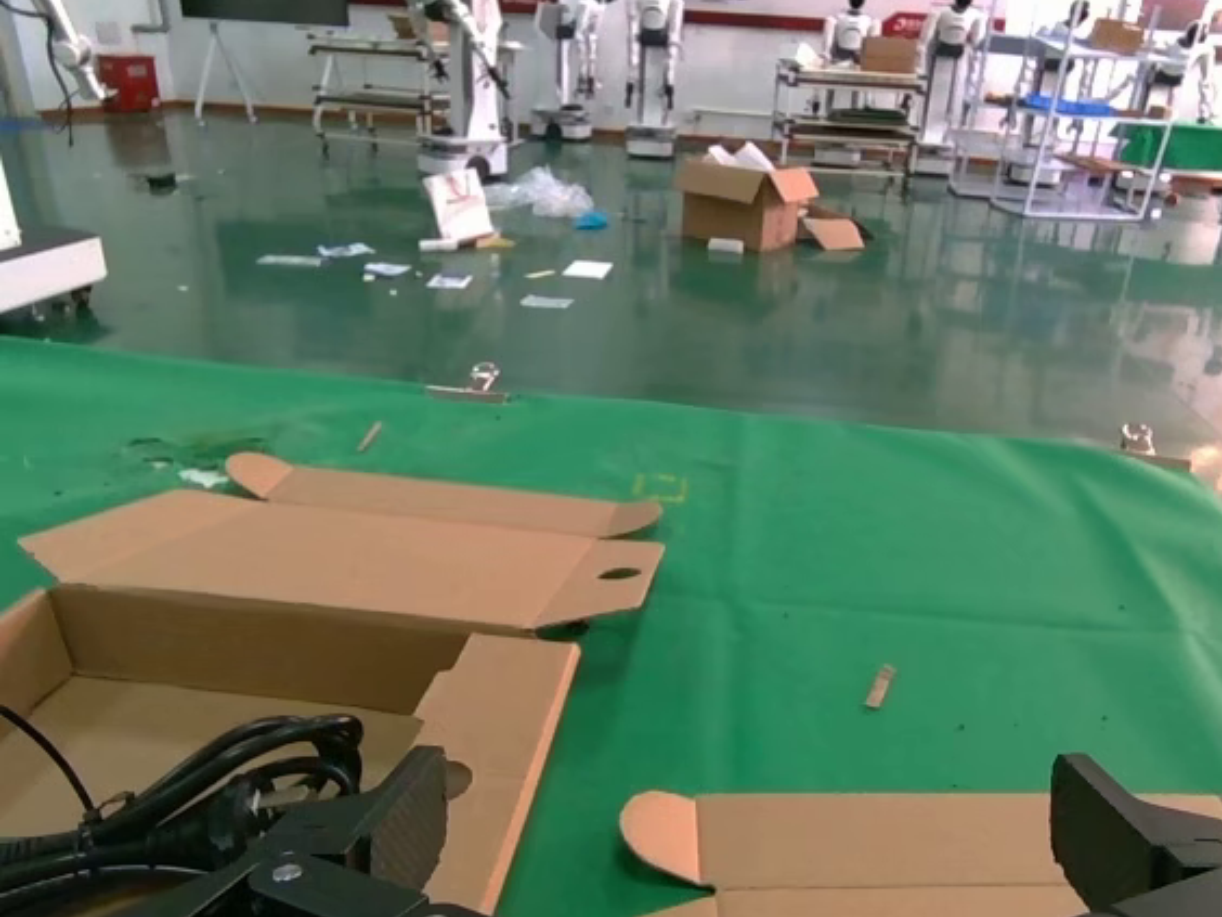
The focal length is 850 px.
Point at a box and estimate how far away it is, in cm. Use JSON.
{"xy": [748, 207], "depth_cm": 405.5}
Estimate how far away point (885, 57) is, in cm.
525.1
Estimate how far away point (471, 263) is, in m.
3.684
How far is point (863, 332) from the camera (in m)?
3.220
